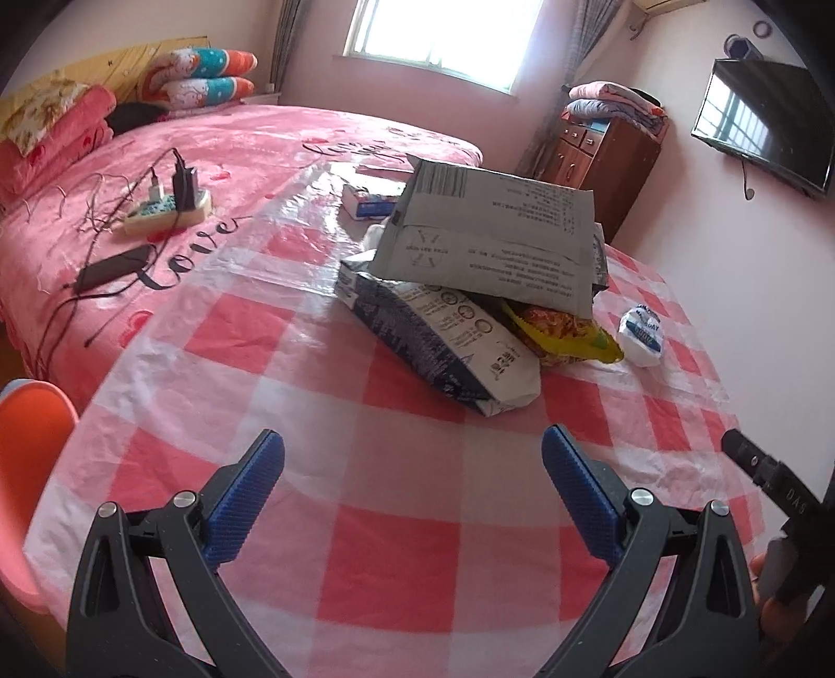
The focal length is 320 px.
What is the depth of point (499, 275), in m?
0.187
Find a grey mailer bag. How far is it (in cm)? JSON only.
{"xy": [491, 240], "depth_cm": 18.7}
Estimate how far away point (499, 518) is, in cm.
13.7
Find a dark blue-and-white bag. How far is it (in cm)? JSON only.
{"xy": [439, 339], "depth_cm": 16.7}
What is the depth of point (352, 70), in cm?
189.6
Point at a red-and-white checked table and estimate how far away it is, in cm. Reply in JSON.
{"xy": [397, 470], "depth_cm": 14.4}
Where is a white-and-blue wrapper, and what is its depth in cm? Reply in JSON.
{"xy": [642, 334], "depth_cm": 25.5}
